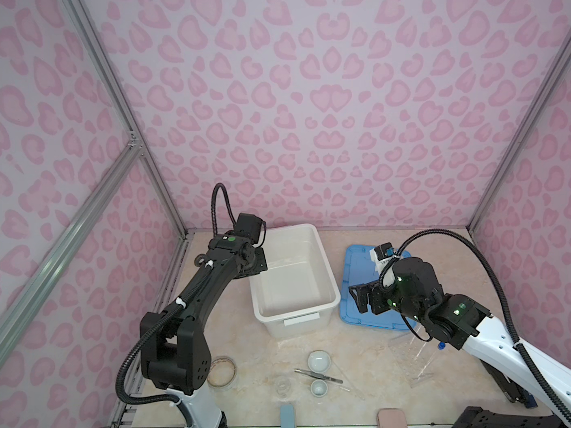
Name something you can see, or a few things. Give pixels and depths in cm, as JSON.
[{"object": "small white ceramic dish", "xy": [319, 388], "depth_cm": 83.2}, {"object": "glass stirring rod", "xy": [338, 367], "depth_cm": 88.0}]
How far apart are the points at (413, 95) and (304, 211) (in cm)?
54.2
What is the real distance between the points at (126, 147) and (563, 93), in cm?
124.2
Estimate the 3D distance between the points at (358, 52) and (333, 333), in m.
0.796
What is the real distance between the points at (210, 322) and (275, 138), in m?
0.627
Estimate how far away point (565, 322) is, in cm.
83.1
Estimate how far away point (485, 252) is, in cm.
120.9
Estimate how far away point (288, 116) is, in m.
0.926
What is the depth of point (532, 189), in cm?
94.7
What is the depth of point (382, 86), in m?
0.867
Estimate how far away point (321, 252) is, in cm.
93.2
